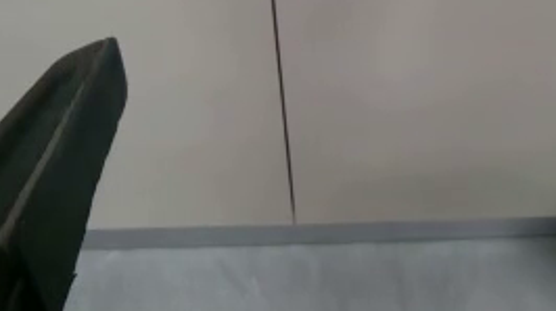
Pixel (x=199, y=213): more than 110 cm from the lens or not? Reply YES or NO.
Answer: NO
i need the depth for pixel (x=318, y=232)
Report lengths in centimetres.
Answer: 86.4 cm
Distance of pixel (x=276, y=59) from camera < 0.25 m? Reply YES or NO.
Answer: NO
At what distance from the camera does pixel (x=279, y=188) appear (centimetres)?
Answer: 73.1 cm
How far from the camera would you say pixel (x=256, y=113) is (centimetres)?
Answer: 64.9 cm
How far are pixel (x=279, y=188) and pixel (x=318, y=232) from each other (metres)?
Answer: 0.154 m
